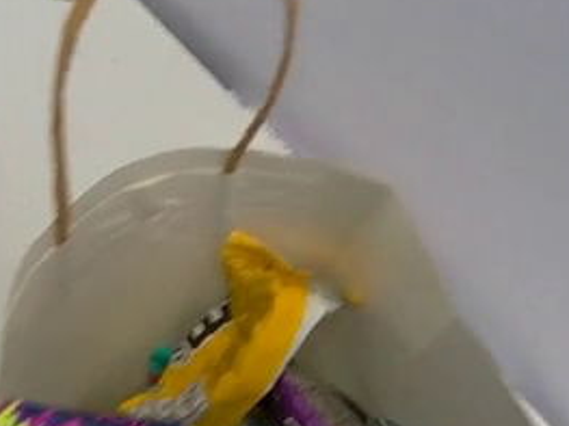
How far is the point at column 425, row 152 from where the picture was taken? Use a full sentence.

The distance from the camera to the point at column 425, row 152 comes out to 0.61m.

How far does the point at column 472, row 299 lie from the point of view of this shot? Use a full sentence.

Looking through the camera, the point at column 472, row 299 is about 0.64m away.

Answer this for the image: the point at column 442, row 137 closer to the camera than the point at column 98, row 295?

No

Estimate depth: the point at column 271, row 249. Use a full sentence.

In camera coordinates, the point at column 271, row 249 has a depth of 0.37m.

So how far away from us is the point at column 329, row 189 in this picture? Use a full sentence.

The z-distance from the camera to the point at column 329, row 189 is 0.34m.

Is the point at column 265, row 225 more distant from the camera than 0.3m?

Yes

Can you measure the point at column 271, row 249 to the point at column 425, row 152? Use a full sentence.

The real-world distance between the point at column 271, row 249 and the point at column 425, row 152 is approximately 0.27m.

